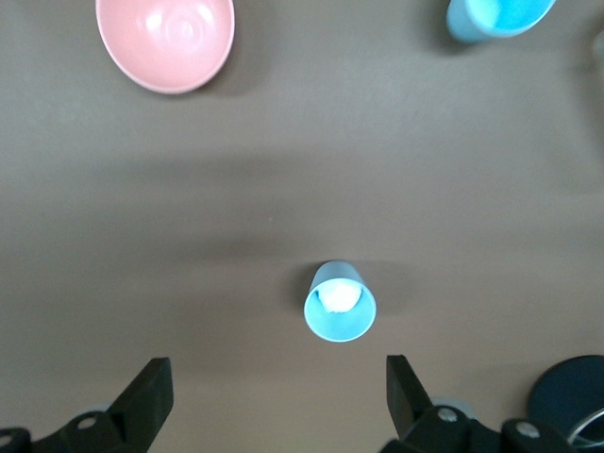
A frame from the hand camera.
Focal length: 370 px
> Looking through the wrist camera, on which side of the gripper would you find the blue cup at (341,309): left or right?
right
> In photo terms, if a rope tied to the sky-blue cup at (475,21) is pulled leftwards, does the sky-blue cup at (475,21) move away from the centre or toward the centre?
toward the centre
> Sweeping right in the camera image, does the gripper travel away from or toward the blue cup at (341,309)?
toward
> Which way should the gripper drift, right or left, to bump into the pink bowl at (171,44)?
left
